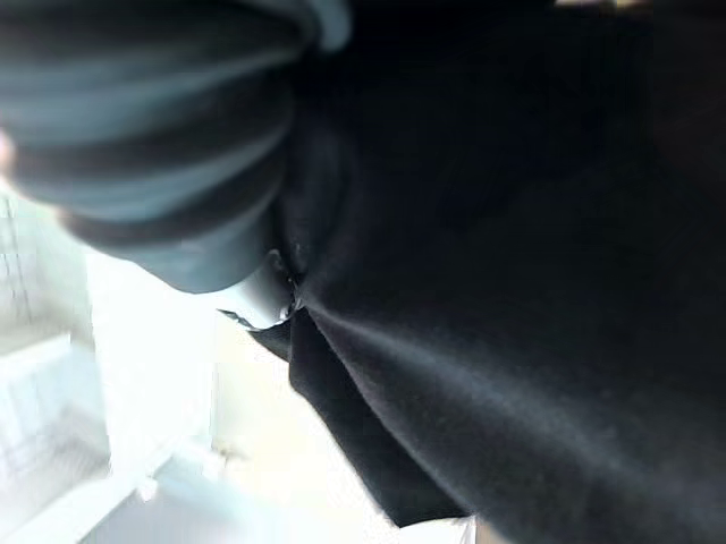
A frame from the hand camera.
> Give me the depth of the black cloth at [511, 283]. Report lengths in cm. Format: JSON
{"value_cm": 6.1}
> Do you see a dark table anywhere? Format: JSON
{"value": false}
> What is the depth value of the spot at [490, 247], in cm? Format: JSON
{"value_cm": 6.4}
> Along the viewing direction, how far away is the spot at [142, 19], in cm? Format: JSON
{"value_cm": 4.1}
